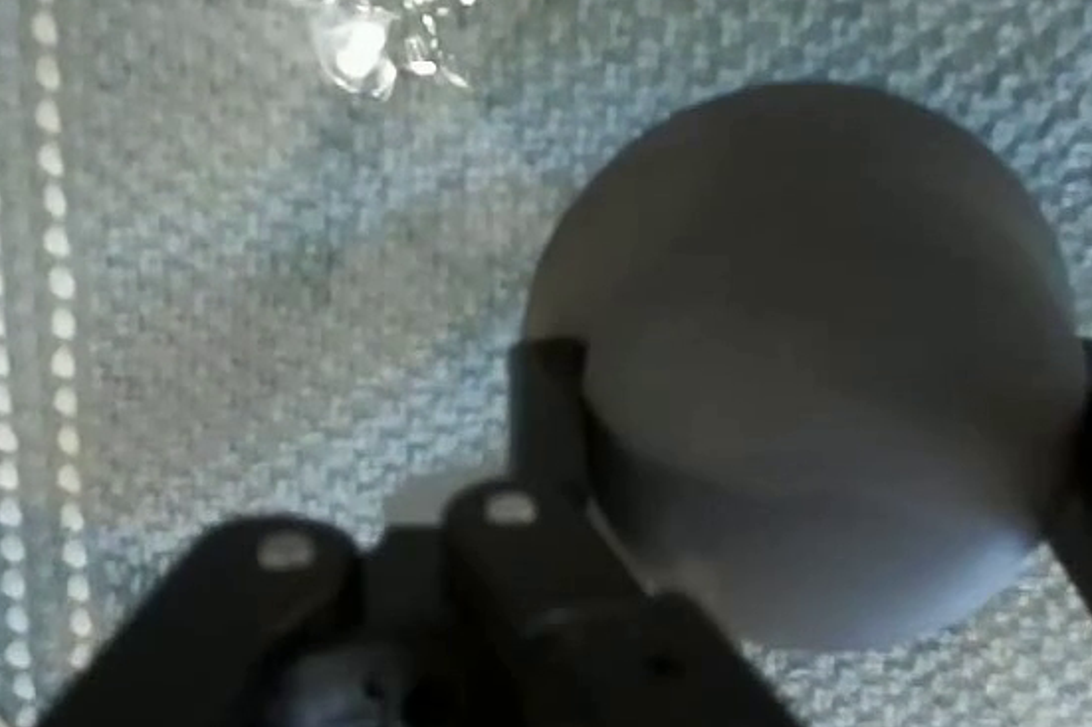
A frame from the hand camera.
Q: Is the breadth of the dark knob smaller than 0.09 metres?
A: Yep
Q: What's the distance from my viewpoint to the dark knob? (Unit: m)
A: 0.146
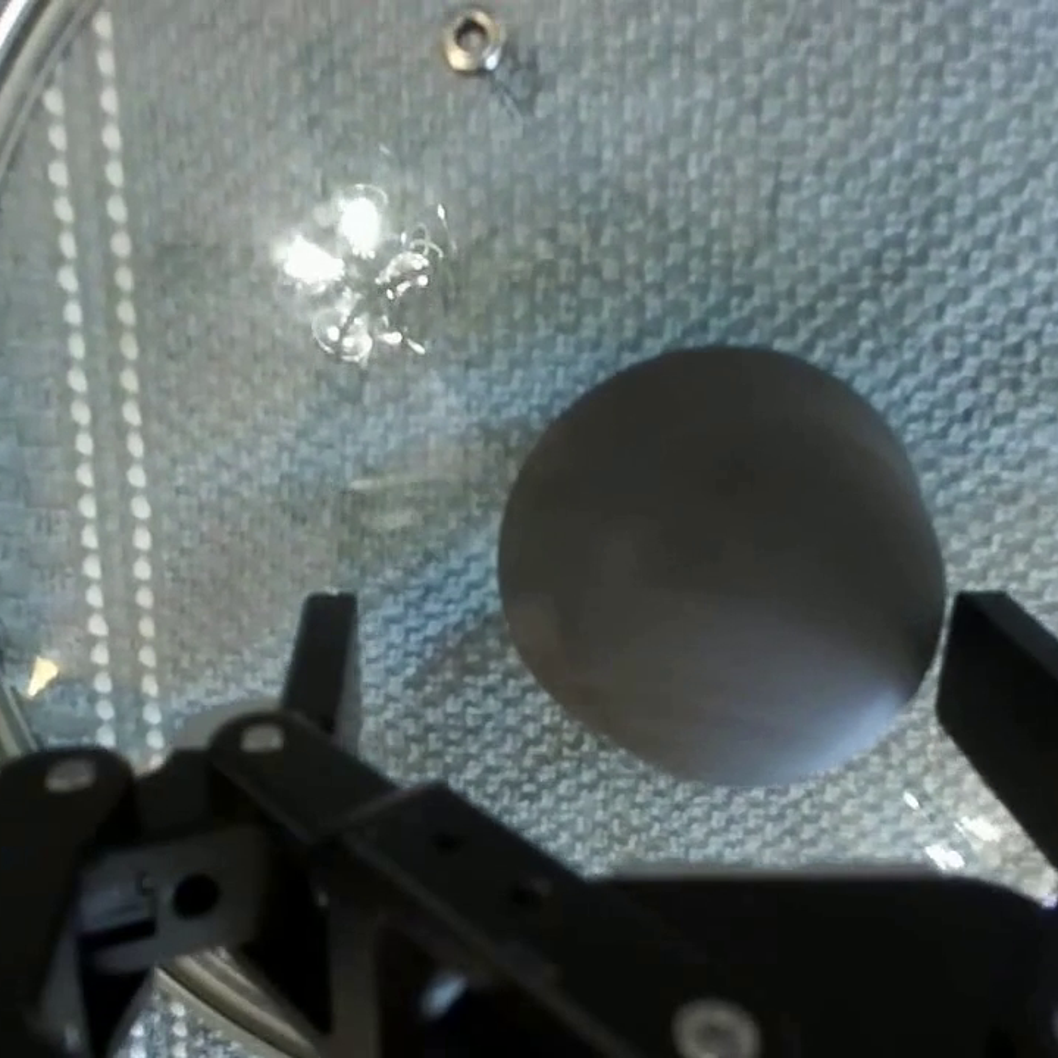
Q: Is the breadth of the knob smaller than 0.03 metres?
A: Nope
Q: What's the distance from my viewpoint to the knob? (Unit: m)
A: 0.141
